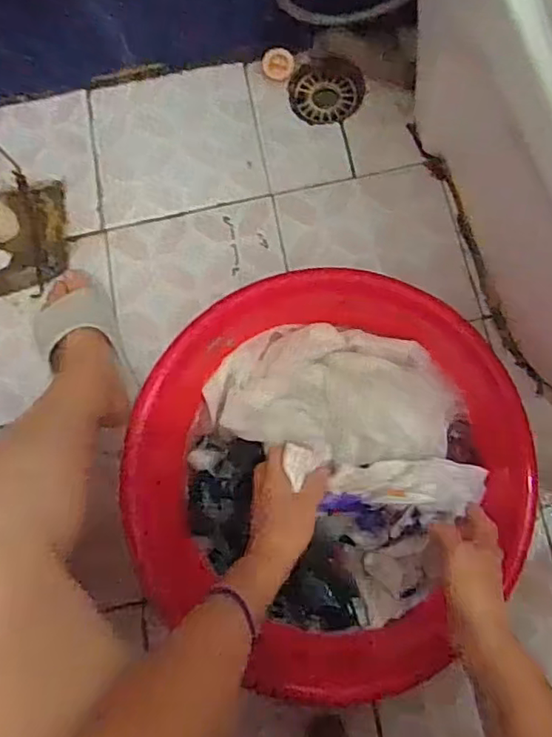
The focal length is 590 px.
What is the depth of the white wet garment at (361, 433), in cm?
64.5
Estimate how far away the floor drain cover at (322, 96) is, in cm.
90.3
